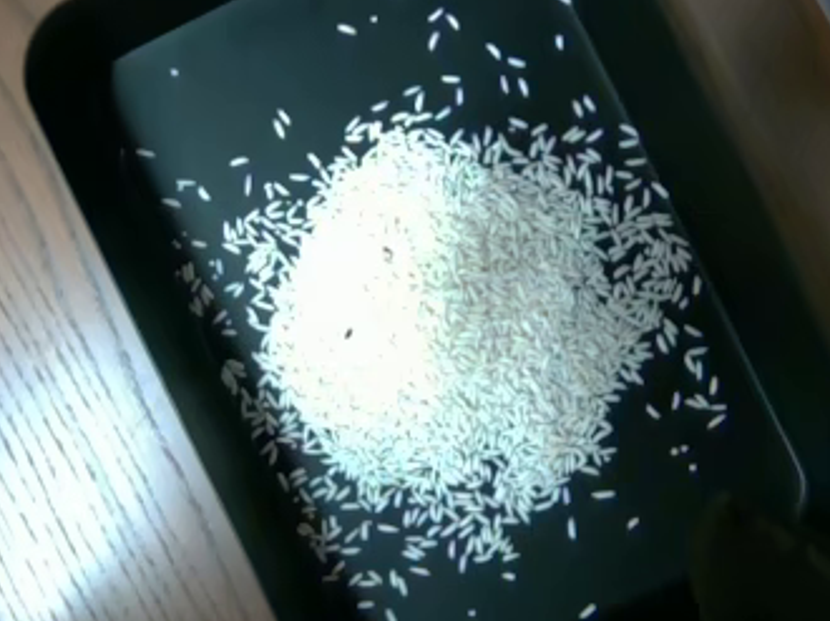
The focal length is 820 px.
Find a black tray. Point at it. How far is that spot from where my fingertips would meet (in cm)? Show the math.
Where the fingertips would meet: at (295, 542), depth ≈ 9.5 cm
Black tray: at (192, 46), depth ≈ 28.7 cm
Forward = object depth - fingertip depth = 28.7 - 9.5 = 19.2 cm
Right of the fingertips ≈ -3.8 cm
Down from the fingertips ≈ -10.6 cm
Distance = √(forward² + right² + down²) = √(19.2² + (-3.8)² + (-10.6)²) = 22.3 cm
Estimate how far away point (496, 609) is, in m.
0.282
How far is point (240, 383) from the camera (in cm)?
28.7
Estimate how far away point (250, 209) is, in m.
0.286
